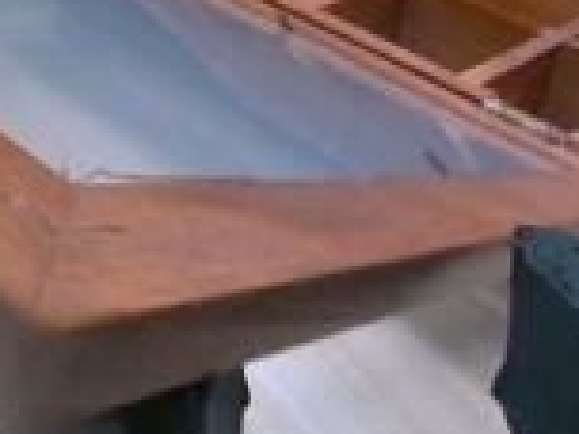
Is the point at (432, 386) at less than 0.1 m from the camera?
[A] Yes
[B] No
B
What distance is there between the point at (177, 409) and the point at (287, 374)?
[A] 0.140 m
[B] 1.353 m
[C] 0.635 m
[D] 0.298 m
A
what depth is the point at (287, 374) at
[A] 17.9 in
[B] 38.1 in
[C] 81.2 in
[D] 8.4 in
D
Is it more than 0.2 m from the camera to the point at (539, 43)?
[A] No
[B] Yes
B
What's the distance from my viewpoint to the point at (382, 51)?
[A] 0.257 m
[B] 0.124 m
A
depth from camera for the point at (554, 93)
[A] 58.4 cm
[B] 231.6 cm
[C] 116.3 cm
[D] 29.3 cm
D
